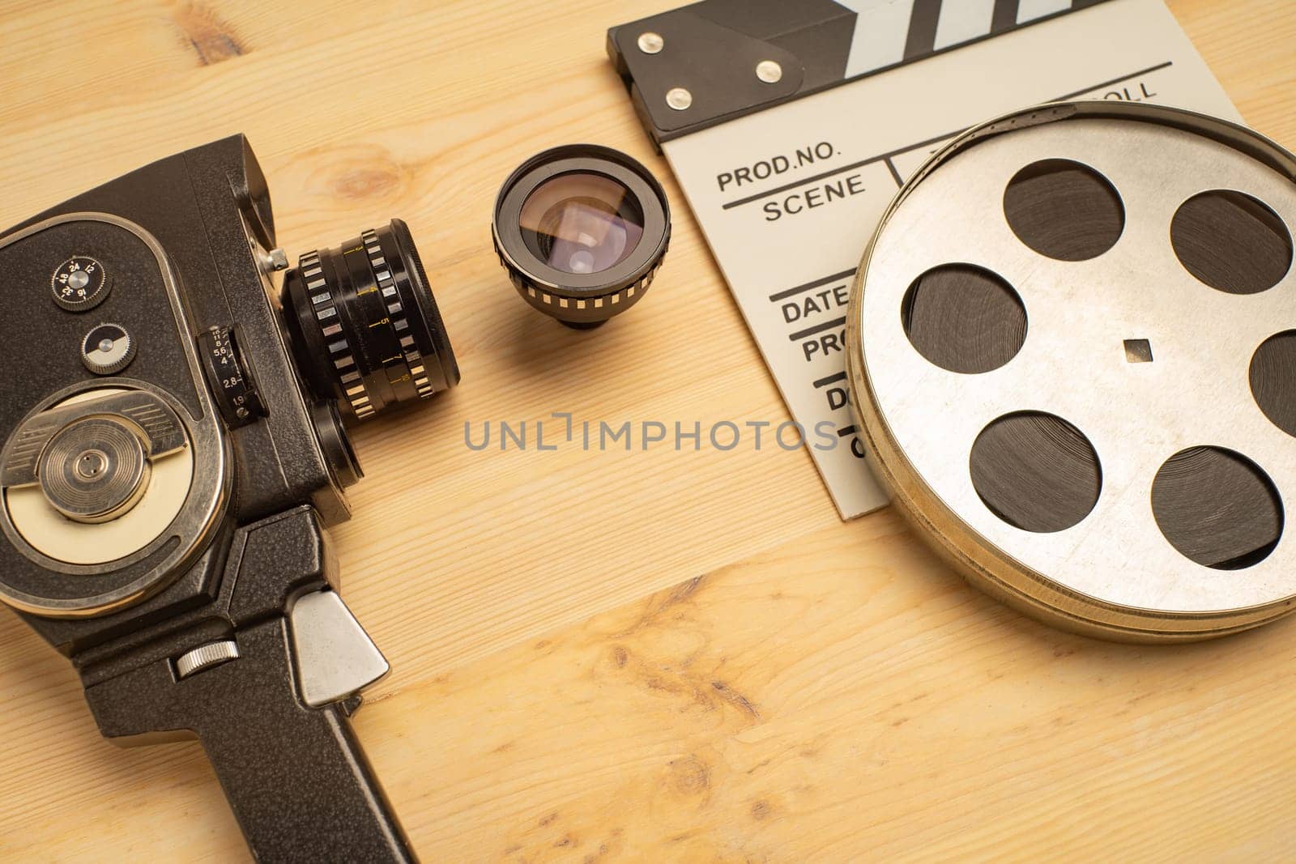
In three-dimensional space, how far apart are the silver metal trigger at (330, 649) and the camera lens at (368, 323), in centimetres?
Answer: 8 cm
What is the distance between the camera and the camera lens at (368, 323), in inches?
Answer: 13 in
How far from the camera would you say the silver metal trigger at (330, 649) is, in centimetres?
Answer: 32 cm
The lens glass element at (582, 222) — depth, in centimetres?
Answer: 36 cm
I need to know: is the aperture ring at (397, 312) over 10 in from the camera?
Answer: Yes
